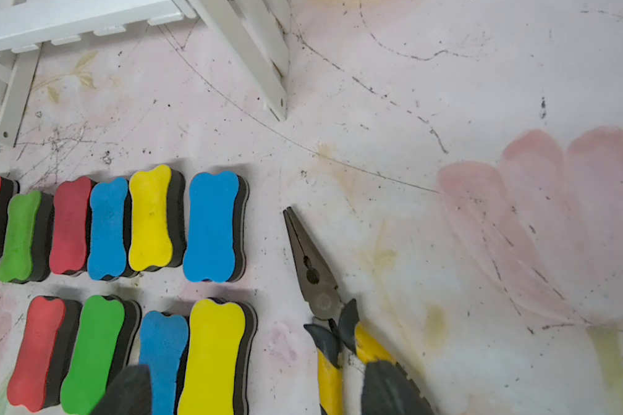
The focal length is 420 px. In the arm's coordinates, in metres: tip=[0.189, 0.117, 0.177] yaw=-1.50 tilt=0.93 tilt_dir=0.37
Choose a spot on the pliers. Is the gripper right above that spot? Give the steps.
Pliers: at (346, 332)
Going straight down, the gripper lands at: (362, 360)
Offset right in the picture ≈ -0.005 m
Offset up in the picture ≈ 0.013 m
Picture right, in the arm's axes = (cos(yaw), sin(yaw)) = (cos(-1.50), sin(-1.50)) = (0.071, -0.997)
Picture up, in the arm's axes = (-sin(yaw), cos(yaw)) = (0.997, 0.071)
Move = offset right × picture right + offset up × picture up = -0.005 × (0.071, -0.997) + 0.013 × (0.997, 0.071) = (0.013, 0.006) m
Goal = tip + move = (0.189, 0.117) + (0.013, 0.006) = (0.202, 0.123) m
Length of the move = √(0.013² + 0.006²) = 0.014 m
Lined up (within 0.02 m)? 0.014 < 0.02, so yes
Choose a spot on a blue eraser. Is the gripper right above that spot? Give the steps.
Blue eraser: at (214, 260)
Going straight down, the gripper lands at: (362, 360)
Offset right in the picture ≈ -0.087 m
Offset up in the picture ≈ 0.054 m
Picture right, in the arm's axes = (cos(yaw), sin(yaw)) = (cos(-1.50), sin(-1.50)) = (0.071, -0.997)
Picture up, in the arm's axes = (-sin(yaw), cos(yaw)) = (0.997, 0.071)
Move = offset right × picture right + offset up × picture up = -0.087 × (0.071, -0.997) + 0.054 × (0.997, 0.071) = (0.048, 0.091) m
Goal = tip + move = (0.189, 0.117) + (0.048, 0.091) = (0.237, 0.208) m
Length of the move = √(0.048² + 0.091²) = 0.103 m
Lined up (within 0.02 m)? 0.103 ≥ 0.02, so no
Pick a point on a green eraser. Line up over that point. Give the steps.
Green eraser: at (111, 317)
Going straight down, the gripper lands at: (362, 360)
Offset right in the picture ≈ -0.168 m
Offset up in the picture ≈ 0.022 m
Picture right, in the arm's axes = (cos(yaw), sin(yaw)) = (cos(-1.50), sin(-1.50)) = (0.071, -0.997)
Picture up, in the arm's axes = (-sin(yaw), cos(yaw)) = (0.997, 0.071)
Move = offset right × picture right + offset up × picture up = -0.168 × (0.071, -0.997) + 0.022 × (0.997, 0.071) = (0.010, 0.169) m
Goal = tip + move = (0.189, 0.117) + (0.010, 0.169) = (0.199, 0.286) m
Length of the move = √(0.010² + 0.169²) = 0.169 m
Lined up to begin with (within 0.02 m)? 0.169 ≥ 0.02, so no
